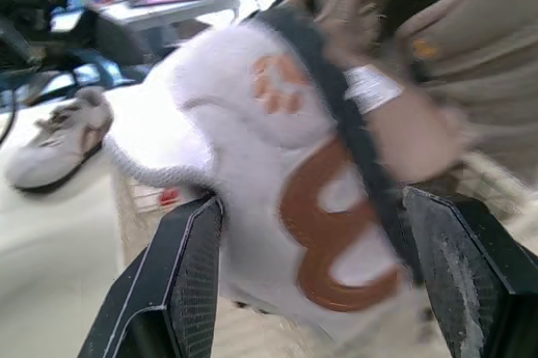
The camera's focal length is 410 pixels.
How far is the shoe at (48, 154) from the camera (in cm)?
49.6
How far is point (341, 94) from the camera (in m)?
0.11
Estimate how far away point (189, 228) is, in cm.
8.1
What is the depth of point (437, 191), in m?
0.10
